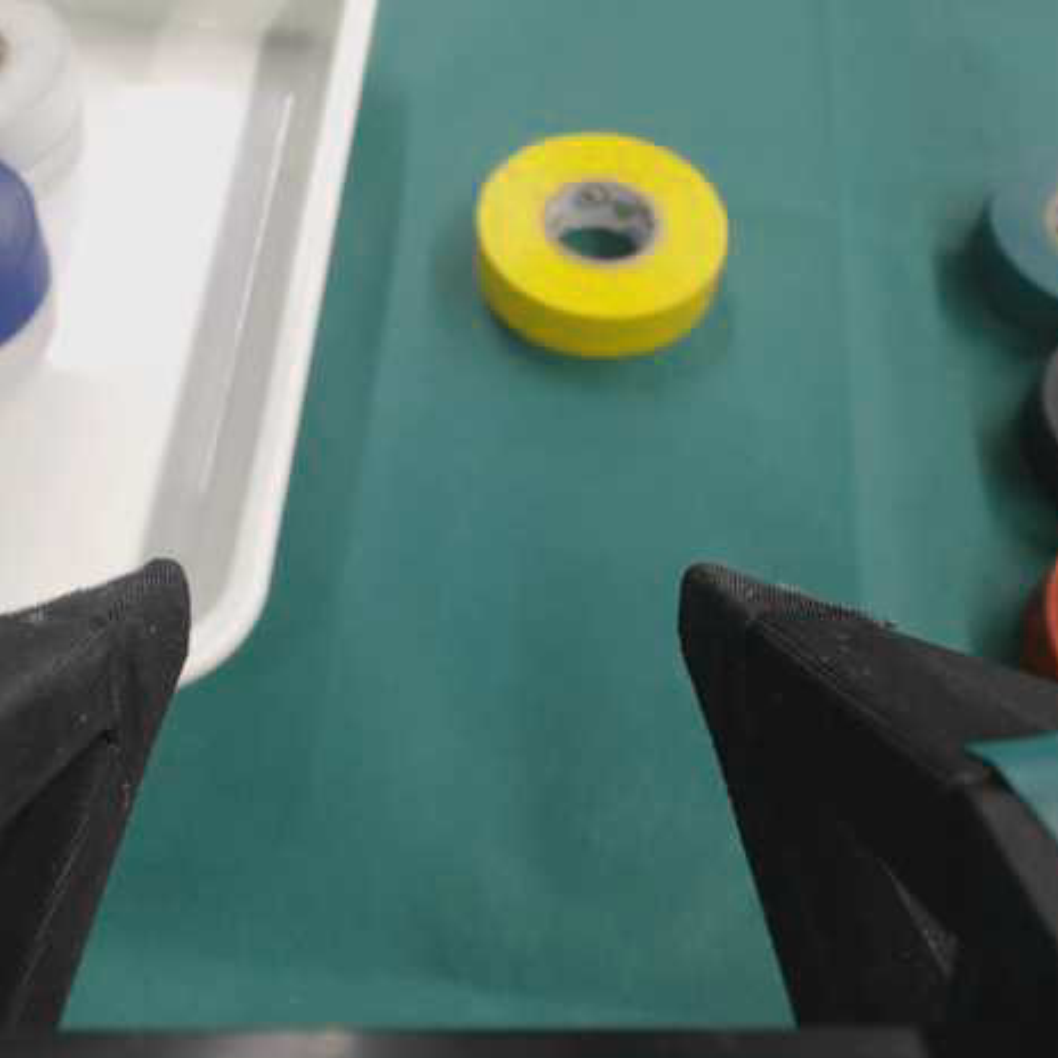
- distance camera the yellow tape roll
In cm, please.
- It's about 46 cm away.
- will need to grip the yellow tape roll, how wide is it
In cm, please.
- 7 cm
